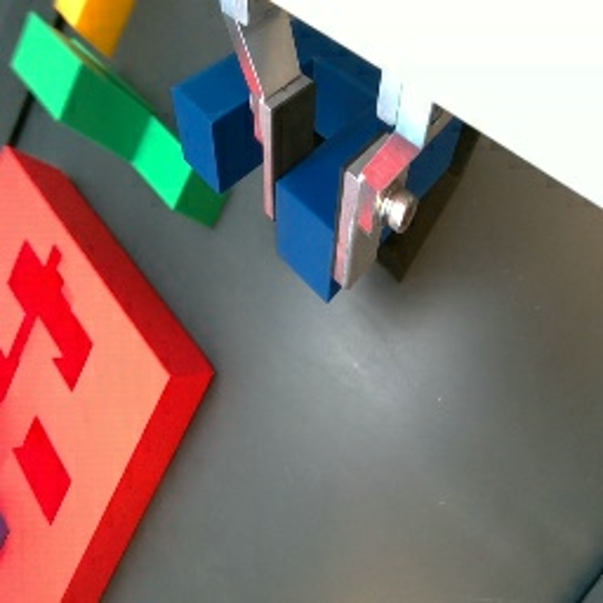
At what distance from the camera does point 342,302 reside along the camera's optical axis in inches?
9.74

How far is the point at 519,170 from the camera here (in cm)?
21.2

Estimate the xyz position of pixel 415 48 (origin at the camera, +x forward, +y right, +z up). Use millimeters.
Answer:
(71, 24, 37)

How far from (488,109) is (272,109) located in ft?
0.278

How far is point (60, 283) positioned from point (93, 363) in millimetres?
119

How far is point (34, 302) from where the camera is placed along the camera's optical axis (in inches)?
12.03

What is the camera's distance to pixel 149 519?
0.298 m

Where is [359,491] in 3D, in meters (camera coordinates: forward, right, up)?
(0.236, 0.042, -0.090)

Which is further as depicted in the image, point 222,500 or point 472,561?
point 222,500

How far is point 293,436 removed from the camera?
0.255 metres

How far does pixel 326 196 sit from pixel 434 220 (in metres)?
0.104

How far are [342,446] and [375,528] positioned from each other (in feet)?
0.139

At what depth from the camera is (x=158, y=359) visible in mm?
237

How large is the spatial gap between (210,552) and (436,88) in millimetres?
280

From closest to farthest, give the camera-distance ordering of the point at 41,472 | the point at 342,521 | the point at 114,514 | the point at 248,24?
1. the point at 248,24
2. the point at 342,521
3. the point at 114,514
4. the point at 41,472

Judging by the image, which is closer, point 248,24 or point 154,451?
point 248,24

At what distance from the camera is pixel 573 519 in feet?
0.632

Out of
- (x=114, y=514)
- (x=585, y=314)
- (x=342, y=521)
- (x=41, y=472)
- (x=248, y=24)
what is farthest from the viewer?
(x=41, y=472)

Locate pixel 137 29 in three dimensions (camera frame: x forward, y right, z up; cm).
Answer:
(33.5, -14.4, 18.9)

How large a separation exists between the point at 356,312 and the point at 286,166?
11.0cm

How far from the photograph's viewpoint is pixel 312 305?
0.256m

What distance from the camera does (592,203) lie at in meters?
0.197

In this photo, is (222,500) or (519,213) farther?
(222,500)
